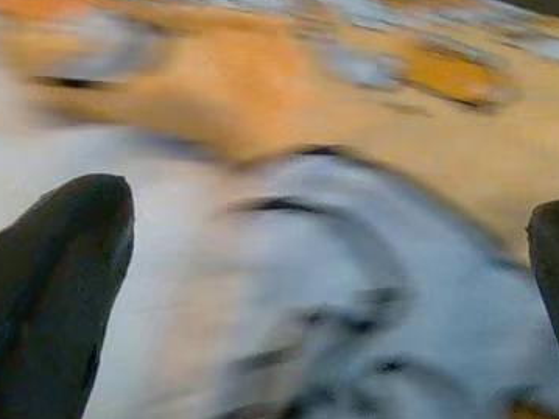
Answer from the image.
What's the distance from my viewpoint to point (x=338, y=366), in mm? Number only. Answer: 295
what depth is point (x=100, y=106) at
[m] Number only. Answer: 0.370
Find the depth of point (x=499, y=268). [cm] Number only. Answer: 32.4
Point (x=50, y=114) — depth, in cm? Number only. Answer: 37.3
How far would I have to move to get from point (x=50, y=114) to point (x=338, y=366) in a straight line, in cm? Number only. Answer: 22.0
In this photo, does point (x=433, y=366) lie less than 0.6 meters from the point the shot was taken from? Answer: Yes.
